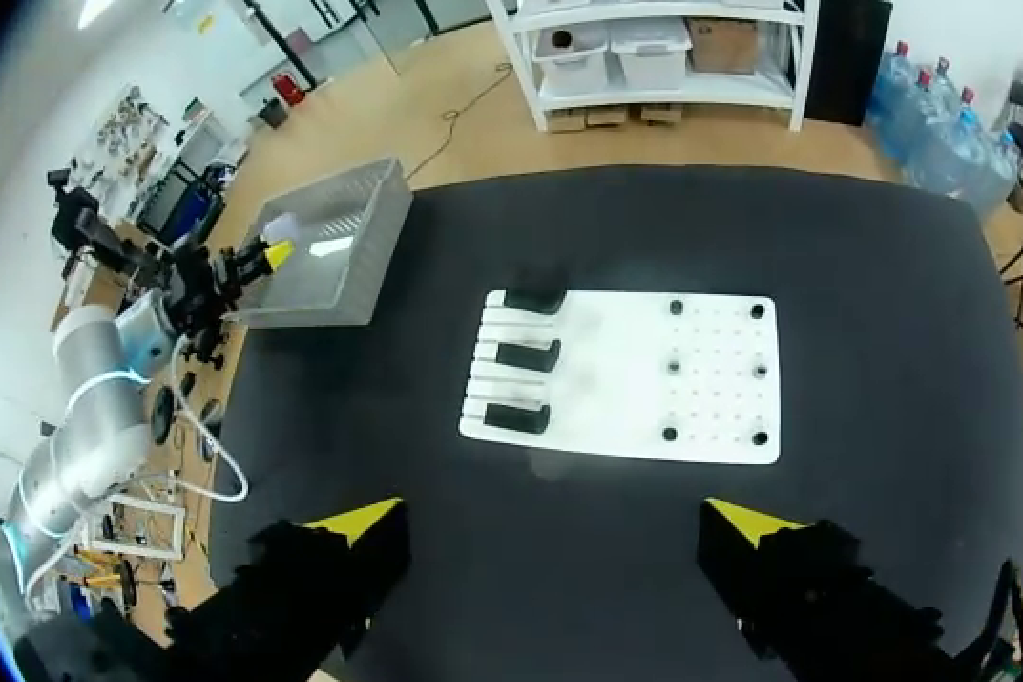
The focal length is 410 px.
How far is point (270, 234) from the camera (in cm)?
39.0
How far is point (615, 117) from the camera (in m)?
1.483
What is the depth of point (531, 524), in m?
0.342
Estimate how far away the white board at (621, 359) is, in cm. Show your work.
True size ≈ 15.5 cm
Opposite edges: (618, 456), (624, 293)
Size in pixels = √((624 − 618)² + (456 − 293)²) = 163 px
Distance from the camera = focal length × true size / size in pixels = 410 × 15.5 / 163 = 39.0 cm
